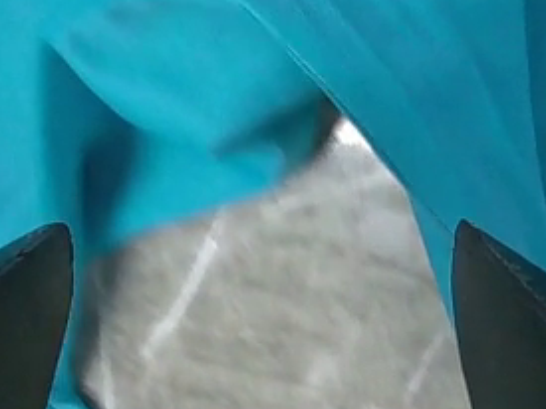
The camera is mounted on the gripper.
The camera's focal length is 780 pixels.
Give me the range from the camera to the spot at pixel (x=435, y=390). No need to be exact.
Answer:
About 236 mm.
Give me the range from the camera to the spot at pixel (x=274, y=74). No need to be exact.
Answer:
About 169 mm.
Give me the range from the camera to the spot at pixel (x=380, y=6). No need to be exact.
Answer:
About 155 mm.
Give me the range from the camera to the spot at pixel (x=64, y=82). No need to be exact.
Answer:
About 204 mm.
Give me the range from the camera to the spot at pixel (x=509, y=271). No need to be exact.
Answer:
About 114 mm.
